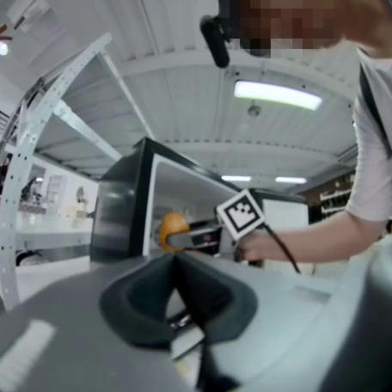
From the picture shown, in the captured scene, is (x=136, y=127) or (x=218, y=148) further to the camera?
(x=218, y=148)

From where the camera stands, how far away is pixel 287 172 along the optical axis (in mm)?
4110

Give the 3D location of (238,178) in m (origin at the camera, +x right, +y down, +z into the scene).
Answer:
(1.454, -0.556, 4.378)

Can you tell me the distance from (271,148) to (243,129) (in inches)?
38.66

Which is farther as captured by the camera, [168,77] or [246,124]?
[246,124]

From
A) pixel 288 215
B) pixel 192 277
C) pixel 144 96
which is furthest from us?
pixel 144 96

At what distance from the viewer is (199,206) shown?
1.831ft

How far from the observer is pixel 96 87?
472mm

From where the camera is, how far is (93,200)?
9.834ft

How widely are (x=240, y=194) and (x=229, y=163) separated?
3.76m

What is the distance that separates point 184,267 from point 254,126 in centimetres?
281.2

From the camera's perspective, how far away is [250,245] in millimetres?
245

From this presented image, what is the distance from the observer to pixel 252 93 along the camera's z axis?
119.5 cm

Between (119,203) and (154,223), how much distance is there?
228 mm

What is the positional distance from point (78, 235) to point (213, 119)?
245.1 cm

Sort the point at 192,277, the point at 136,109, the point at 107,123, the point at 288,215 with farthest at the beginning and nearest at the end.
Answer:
the point at 107,123 → the point at 136,109 → the point at 288,215 → the point at 192,277

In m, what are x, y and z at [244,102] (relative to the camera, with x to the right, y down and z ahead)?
(0.803, -1.426, 1.702)

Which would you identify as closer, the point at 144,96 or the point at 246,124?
the point at 144,96

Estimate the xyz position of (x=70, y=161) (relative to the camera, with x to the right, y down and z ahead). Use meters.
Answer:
(-0.805, -0.220, 0.585)

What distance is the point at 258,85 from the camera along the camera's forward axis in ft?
3.60

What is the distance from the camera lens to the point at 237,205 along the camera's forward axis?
0.754 ft

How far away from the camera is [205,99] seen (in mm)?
1700

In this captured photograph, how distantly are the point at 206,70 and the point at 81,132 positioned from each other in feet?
5.57
